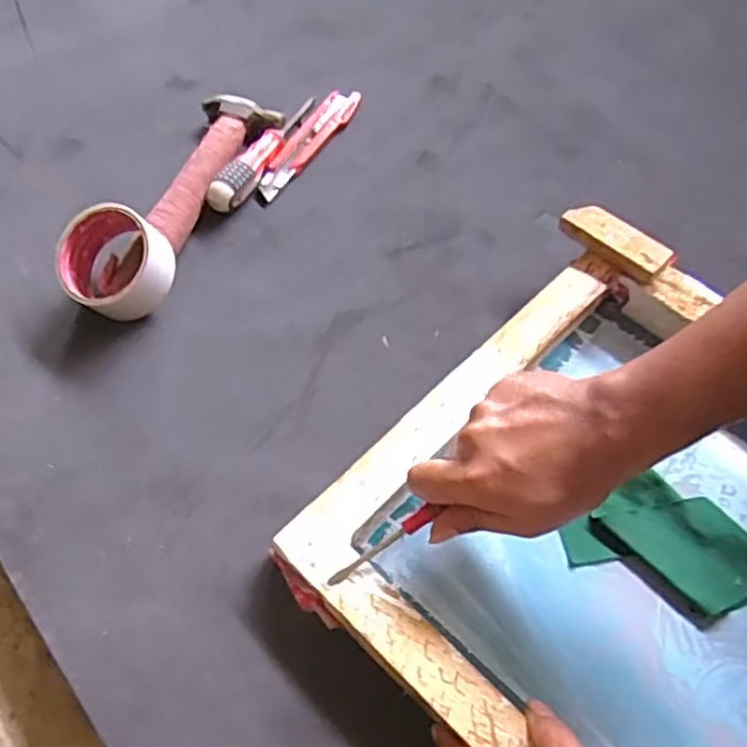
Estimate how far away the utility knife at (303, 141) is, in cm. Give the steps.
Edges: (358, 91), (259, 197)
Actual span across the line of sight ≈ 13.6 cm
Apparent span = √((358 - 259)² + (197 - 91)²) = 145 px
Focal length ≈ 720 px
Depth = focal length × actual span / apparent span = 720 × 13.6 / 145 = 67.5 cm
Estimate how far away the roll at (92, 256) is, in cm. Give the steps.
Edges: (55, 261), (176, 261)
Actual span across the line of sight ≈ 10.1 cm
Apparent span = 176 - 55 = 121 px
Depth = focal length × actual span / apparent span = 720 × 10.1 / 121 = 60.1 cm
